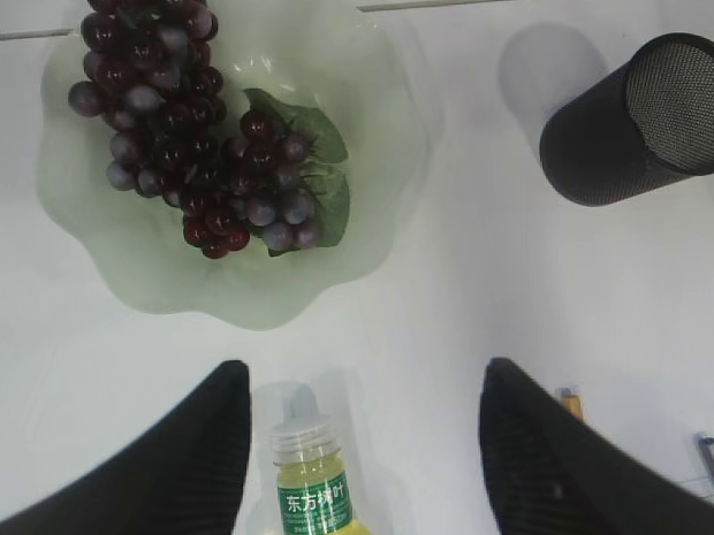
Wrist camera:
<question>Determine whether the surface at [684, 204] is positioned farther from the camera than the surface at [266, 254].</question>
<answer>yes</answer>
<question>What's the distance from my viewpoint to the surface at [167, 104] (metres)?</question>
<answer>Close to 0.310 metres.</answer>
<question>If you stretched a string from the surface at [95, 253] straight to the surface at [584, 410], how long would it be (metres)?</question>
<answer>Straight line: 0.332 metres.</answer>
